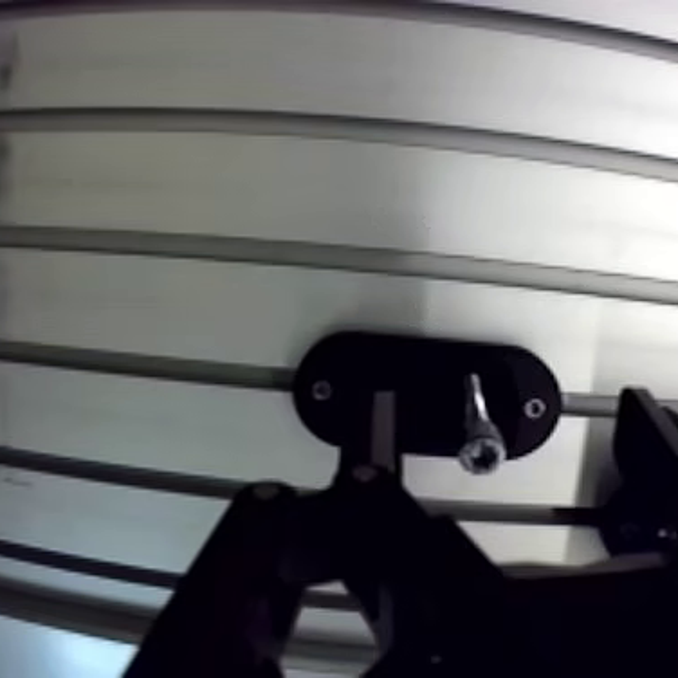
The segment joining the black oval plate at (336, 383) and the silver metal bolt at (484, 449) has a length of 64 mm.
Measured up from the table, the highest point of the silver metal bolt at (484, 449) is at 54 mm.
